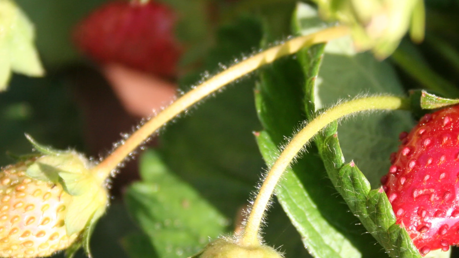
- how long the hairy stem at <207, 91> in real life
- 3.1 centimetres
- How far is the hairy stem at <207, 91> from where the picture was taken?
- 10.5 centimetres
